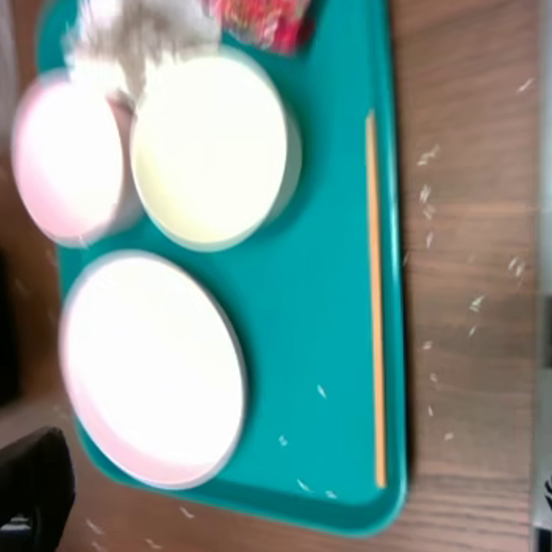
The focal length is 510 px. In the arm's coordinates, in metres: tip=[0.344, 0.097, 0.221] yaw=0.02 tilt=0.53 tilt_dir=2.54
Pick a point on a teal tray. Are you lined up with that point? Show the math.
Teal tray: at (286, 280)
Spot straight below the gripper: (480, 285)
Offset right in the picture ≈ -0.131 m
Offset up in the picture ≈ -0.006 m
Picture right, in the arm's axes = (cos(yaw), sin(yaw)) = (cos(0.02), sin(0.02)) = (1.000, 0.020)
Picture up, in the arm's axes = (-sin(yaw), cos(yaw)) = (-0.020, 1.000)
Move = offset right · picture right + offset up · picture up = -0.131 · (1.000, 0.020) + (-0.006) · (-0.020, 1.000) = (-0.131, -0.009) m
New position = tip + move = (0.344, 0.097) + (-0.131, -0.009) = (0.213, 0.088) m
Distance to move = √((-0.131)² + (-0.009)²) = 0.131 m
Lined up (within 0.02 m)? 0.131 ≥ 0.02, so no
